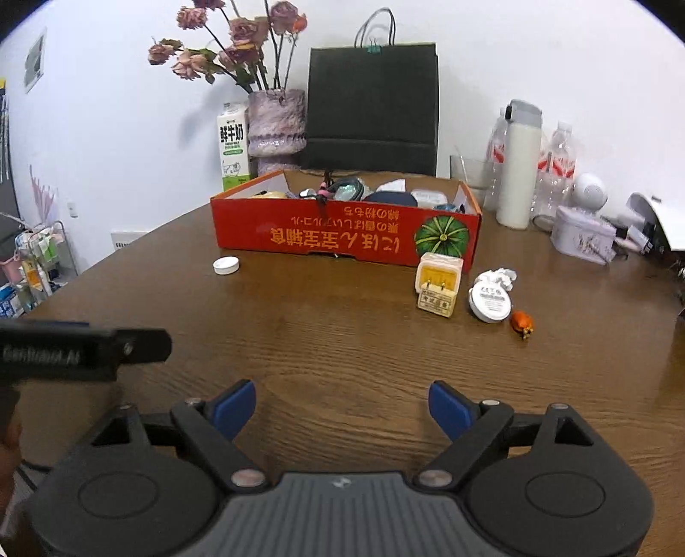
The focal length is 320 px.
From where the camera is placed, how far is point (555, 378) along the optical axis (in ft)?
0.66

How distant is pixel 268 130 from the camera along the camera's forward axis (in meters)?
0.56

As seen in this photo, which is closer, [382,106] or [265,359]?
[265,359]

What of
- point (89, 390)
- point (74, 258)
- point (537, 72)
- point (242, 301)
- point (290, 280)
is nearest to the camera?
point (89, 390)

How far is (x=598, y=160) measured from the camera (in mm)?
468

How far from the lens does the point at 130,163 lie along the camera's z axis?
0.86 metres

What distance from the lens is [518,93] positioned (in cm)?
46.8

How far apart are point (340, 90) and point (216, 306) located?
477 mm

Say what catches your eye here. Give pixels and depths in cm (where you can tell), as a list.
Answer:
- dark brown wooden table (342,343): 24.1 cm
- pale tin (585,233): 38.5 cm
- white wall (513,51)
- black paper bag (372,106): 50.0 cm
- white flask (520,167): 44.1 cm
- round white tin (490,301): 25.9 cm

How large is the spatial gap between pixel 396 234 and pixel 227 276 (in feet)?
0.62

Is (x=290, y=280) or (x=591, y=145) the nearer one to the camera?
(x=290, y=280)

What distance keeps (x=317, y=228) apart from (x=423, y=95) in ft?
1.13

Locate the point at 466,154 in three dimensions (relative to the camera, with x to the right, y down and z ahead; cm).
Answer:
(25.9, -32.7, 58.1)

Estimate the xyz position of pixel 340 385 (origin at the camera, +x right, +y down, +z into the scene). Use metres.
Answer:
(-0.002, 0.050, 0.205)

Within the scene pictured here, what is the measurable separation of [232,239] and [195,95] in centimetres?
64.7

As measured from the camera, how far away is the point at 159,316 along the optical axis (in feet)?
0.90

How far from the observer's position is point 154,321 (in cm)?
26.5

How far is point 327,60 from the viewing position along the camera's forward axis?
475 mm
